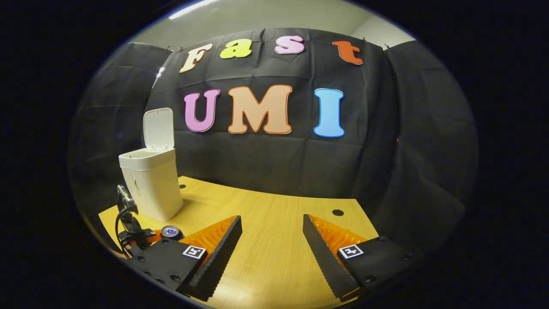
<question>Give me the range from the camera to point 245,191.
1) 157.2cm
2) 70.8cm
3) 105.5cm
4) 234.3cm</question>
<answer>2</answer>
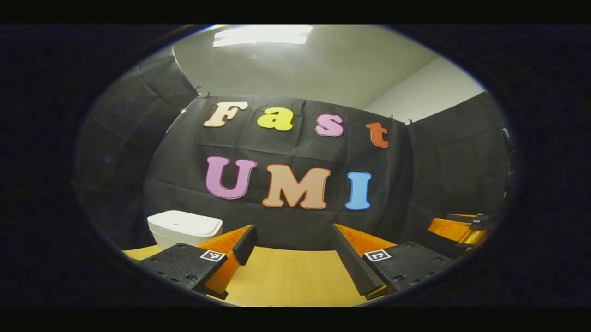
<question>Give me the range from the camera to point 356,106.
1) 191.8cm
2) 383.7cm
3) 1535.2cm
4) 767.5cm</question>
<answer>1</answer>
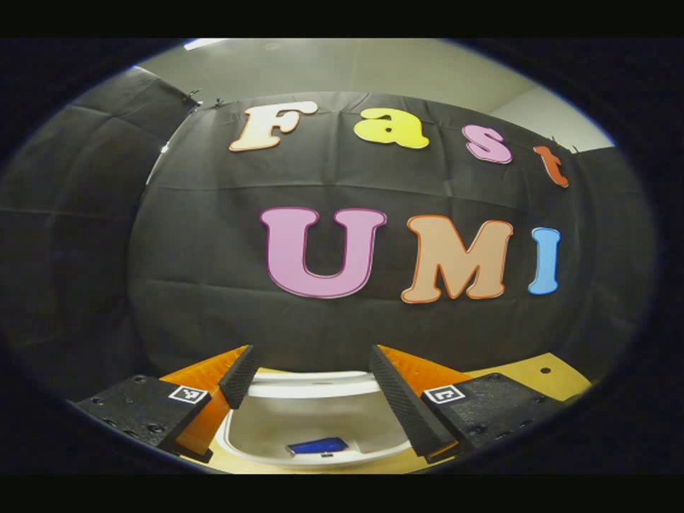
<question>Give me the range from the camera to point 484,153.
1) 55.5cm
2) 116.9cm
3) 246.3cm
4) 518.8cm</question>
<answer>1</answer>
